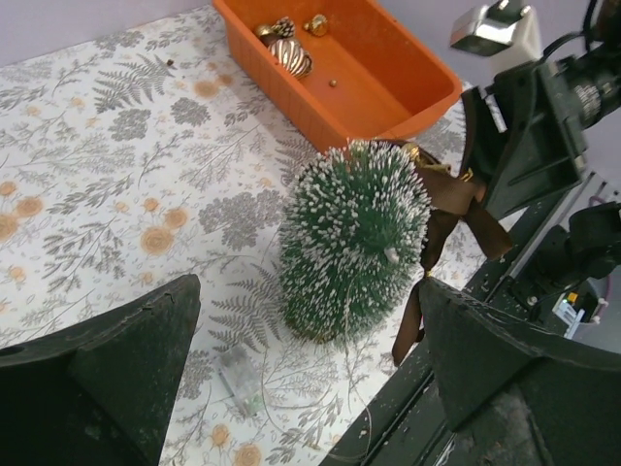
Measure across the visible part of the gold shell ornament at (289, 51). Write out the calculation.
Physical span ≈ 6.9 cm
Endpoints: (279, 40), (308, 73)
Apparent span = √((308 - 279)² + (73 - 40)²) = 44 px
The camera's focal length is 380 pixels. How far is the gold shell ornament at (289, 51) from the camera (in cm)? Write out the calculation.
Depth = focal length · physical span / apparent span = 380 · 6.9 / 44 = 59.6 cm
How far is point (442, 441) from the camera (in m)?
0.468
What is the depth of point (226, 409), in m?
0.425
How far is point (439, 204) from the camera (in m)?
0.209
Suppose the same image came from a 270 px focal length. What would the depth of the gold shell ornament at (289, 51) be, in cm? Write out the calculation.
Depth = focal length · physical span / apparent span = 270 · 6.9 / 44 = 42.3 cm
